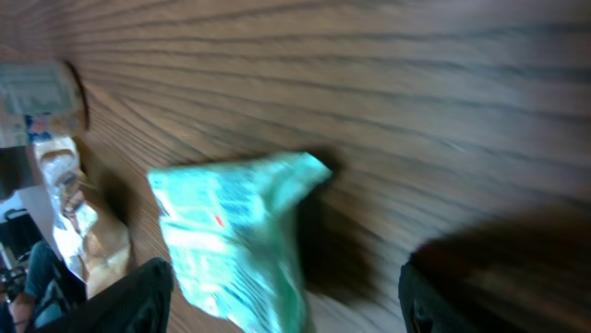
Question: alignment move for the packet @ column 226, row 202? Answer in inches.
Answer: left by 1.0 in, up by 0.4 in

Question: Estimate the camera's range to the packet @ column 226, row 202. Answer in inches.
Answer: 4.6 in

